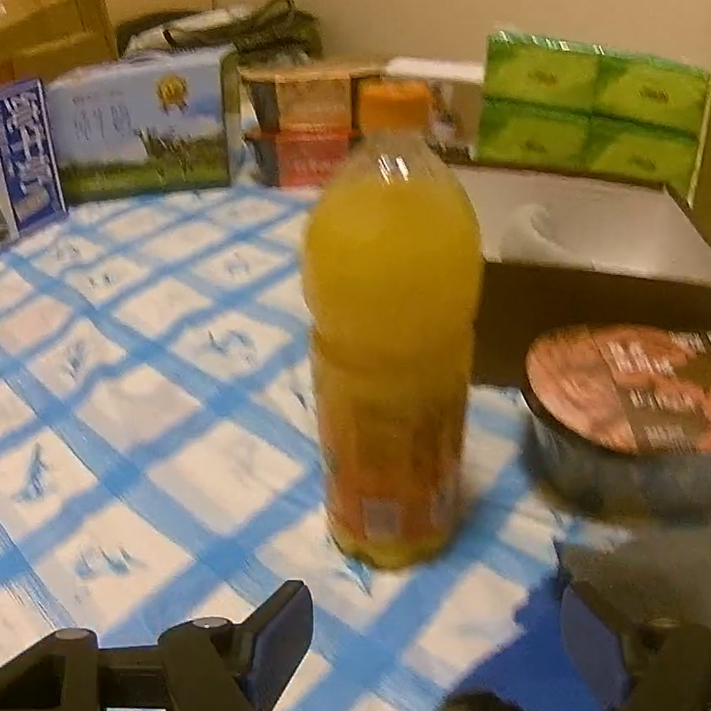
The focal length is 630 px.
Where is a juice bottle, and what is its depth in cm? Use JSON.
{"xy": [390, 245], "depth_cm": 27.0}
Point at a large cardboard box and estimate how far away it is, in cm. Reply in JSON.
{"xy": [52, 28], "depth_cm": 101.1}
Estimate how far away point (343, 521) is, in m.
0.383
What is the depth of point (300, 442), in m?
0.473
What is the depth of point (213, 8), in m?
1.533
